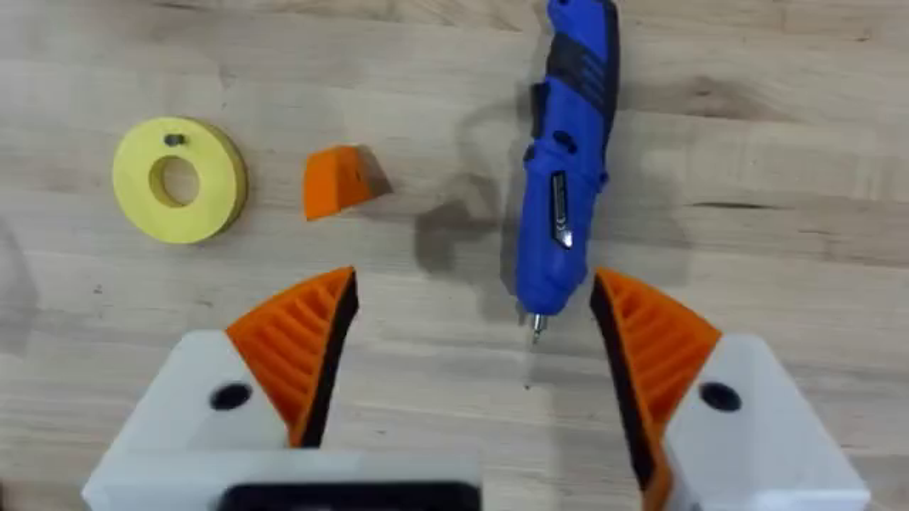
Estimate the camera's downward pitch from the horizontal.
78°.
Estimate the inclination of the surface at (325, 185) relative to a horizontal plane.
50°.
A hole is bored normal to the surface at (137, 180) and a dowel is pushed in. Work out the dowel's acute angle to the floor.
89°.
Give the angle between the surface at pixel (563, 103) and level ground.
17°.
